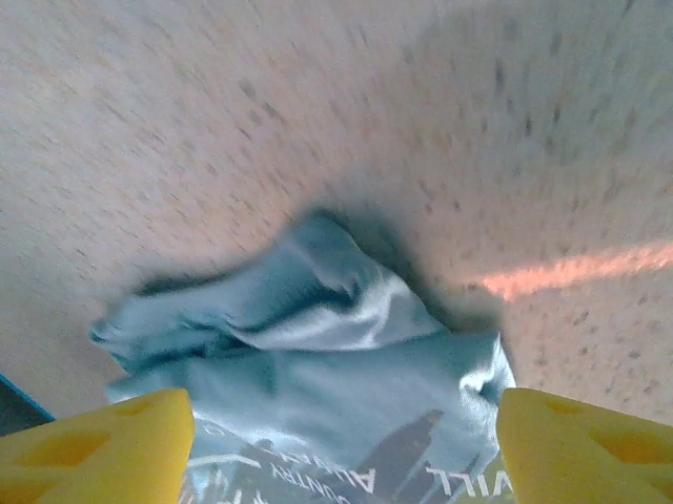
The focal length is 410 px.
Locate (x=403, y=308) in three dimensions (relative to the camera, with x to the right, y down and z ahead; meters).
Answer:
(0.021, 0.017, 0.136)

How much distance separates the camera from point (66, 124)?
172 mm

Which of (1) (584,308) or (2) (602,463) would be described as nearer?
(2) (602,463)

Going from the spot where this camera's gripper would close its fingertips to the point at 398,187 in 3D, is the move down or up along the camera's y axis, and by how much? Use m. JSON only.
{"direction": "up", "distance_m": 0.056}

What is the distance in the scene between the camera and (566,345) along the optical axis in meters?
0.135

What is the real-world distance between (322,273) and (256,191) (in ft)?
0.138

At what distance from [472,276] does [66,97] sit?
170 millimetres

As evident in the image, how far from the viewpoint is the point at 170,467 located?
83 mm

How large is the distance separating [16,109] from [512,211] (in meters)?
0.209

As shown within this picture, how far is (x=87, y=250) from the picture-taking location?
0.231 metres

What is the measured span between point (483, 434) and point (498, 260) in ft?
0.218

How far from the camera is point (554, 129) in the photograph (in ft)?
0.323

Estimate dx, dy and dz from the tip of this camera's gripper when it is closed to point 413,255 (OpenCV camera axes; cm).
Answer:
(2.4, -3.5, 4.6)

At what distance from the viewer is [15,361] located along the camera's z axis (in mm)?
458

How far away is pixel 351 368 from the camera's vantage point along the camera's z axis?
6.08 inches

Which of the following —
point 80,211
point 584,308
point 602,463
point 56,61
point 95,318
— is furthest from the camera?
point 95,318

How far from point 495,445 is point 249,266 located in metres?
0.119

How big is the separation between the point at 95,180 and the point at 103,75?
0.187 feet

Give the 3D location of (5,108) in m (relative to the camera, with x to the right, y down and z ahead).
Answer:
(-0.149, -0.066, 0.183)

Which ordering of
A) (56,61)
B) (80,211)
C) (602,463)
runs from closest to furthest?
(602,463) < (56,61) < (80,211)

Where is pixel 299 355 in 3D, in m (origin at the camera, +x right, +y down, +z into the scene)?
(-0.016, 0.040, 0.167)

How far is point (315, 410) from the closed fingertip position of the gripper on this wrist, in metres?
0.081

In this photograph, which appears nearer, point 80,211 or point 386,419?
point 386,419

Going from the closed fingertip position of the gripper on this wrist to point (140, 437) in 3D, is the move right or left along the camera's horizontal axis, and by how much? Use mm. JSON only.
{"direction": "left", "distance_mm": 36}

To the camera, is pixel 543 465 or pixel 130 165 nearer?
pixel 543 465

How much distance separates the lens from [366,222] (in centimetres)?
13.9

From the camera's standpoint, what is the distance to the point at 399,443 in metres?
0.164
